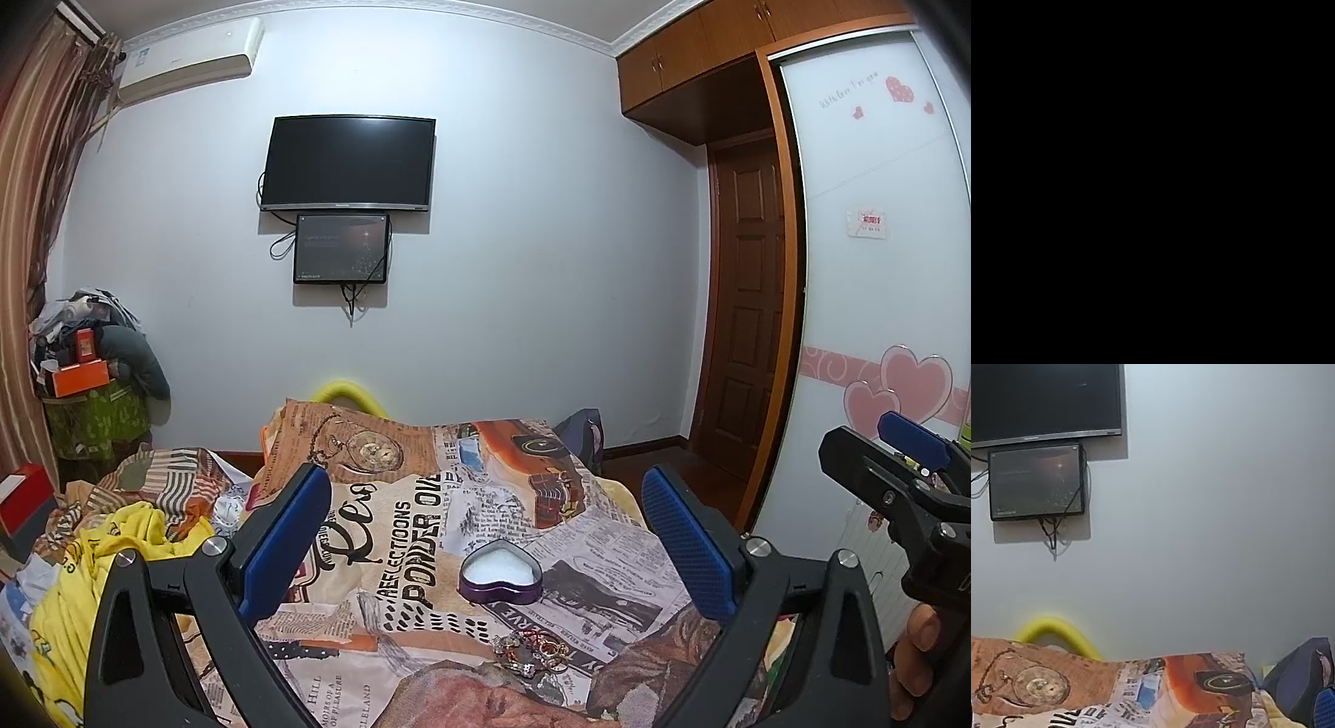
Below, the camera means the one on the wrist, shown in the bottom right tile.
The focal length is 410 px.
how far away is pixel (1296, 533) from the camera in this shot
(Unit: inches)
The camera is 68.9 inches from pixel (1296, 533).

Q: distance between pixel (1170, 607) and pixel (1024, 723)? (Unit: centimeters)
Straight line: 116.0 centimeters.

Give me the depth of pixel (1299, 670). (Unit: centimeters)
I'd estimate 156.0 centimeters.

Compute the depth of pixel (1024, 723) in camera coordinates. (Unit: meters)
About 0.600 meters from the camera.

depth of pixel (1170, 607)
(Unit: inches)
67.9 inches or so.

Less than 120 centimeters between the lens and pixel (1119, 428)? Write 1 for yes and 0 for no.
0

